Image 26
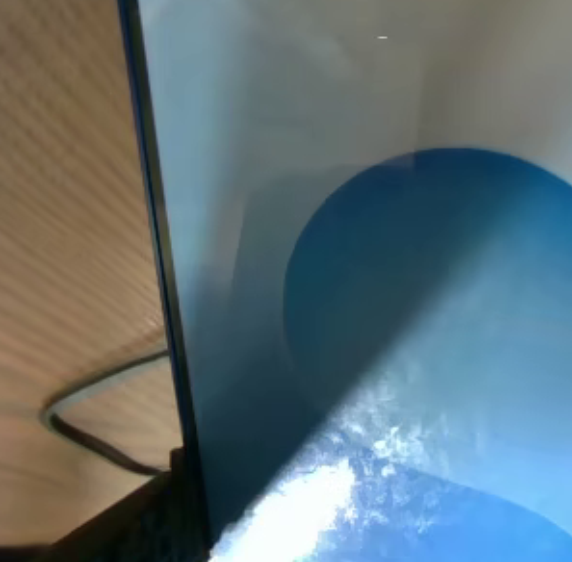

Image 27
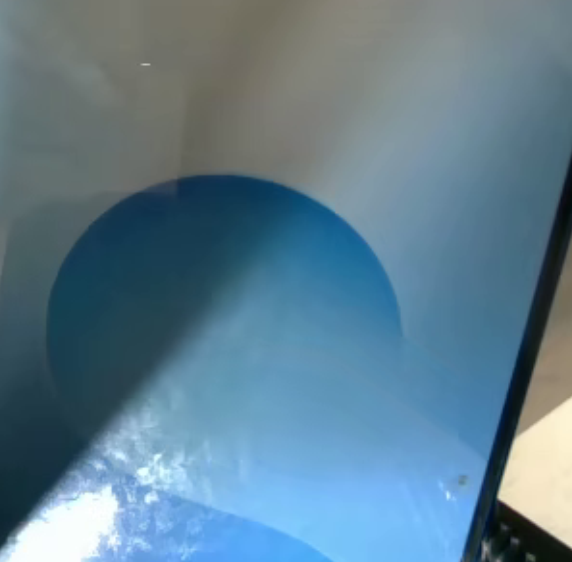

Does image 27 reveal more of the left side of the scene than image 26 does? no
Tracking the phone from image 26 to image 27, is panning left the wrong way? no
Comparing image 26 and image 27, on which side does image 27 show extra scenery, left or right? right
